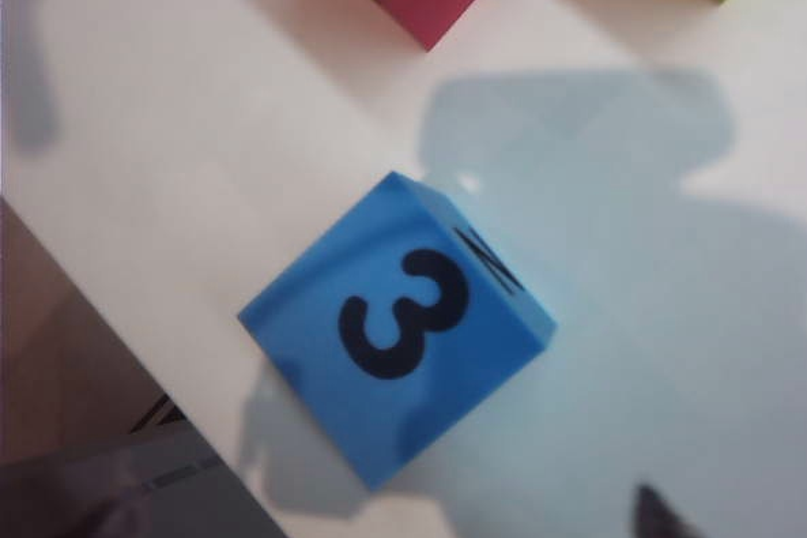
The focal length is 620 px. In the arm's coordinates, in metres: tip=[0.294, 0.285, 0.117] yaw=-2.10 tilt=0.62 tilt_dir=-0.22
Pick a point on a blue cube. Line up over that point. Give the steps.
Blue cube: at (395, 328)
Spot straight below the gripper: (440, 441)
Error right in the image: about -0.011 m
Error up in the image: about 0.024 m
Image right, in the arm's axes = (cos(yaw), sin(yaw)) = (cos(-2.10), sin(-2.10)) = (-0.505, -0.863)
Image up, in the arm's axes = (-sin(yaw), cos(yaw)) = (0.863, -0.505)
Move = error right * image right + error up * image up = -0.011 * (-0.505, -0.863) + 0.024 * (0.863, -0.505) = (0.026, -0.003) m
Target = tip + move = (0.294, 0.285) + (0.026, -0.003) = (0.320, 0.282) m
Distance to move = sqrt(0.026^2 + (-0.003)^2) = 0.026 m
Already lined up (within 0.02 m)? 0.026 >= 0.02, so no
